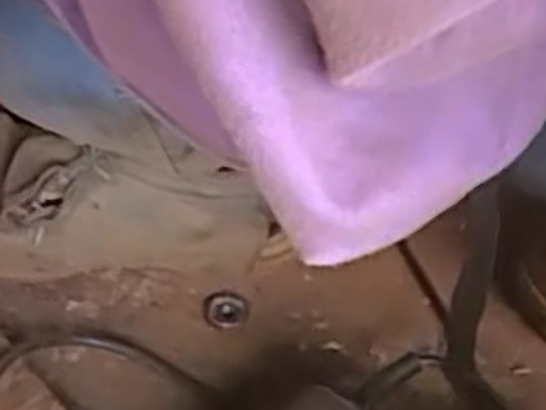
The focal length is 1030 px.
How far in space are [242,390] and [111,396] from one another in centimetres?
7.6

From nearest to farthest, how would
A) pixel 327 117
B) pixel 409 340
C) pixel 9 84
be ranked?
pixel 327 117
pixel 9 84
pixel 409 340

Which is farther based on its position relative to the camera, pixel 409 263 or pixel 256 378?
pixel 409 263

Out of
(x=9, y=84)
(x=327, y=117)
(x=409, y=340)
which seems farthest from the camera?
(x=409, y=340)

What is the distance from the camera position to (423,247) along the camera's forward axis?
0.680 meters

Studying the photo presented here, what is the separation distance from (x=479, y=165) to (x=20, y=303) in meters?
0.496

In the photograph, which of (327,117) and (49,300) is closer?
(327,117)

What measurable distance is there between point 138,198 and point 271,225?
88mm

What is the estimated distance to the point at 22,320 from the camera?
0.659 meters

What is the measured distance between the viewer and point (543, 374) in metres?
0.637

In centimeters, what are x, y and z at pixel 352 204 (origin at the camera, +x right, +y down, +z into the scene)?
(1.7, 0.0, 22.2)

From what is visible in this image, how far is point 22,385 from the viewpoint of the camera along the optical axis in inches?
22.75

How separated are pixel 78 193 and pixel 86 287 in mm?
92

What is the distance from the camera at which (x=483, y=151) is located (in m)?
0.225

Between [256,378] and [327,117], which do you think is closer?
[327,117]

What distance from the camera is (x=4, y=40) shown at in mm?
580

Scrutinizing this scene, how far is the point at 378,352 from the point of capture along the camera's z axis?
64.4cm

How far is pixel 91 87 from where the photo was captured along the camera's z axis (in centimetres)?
59.2

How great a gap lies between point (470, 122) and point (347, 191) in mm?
32

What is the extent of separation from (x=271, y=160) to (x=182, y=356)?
1.432 ft

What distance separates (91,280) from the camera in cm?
68.0

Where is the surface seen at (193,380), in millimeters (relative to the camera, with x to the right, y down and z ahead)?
(-47, 104, 617)

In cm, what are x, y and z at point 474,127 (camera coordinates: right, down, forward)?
(4.5, -1.7, 22.5)
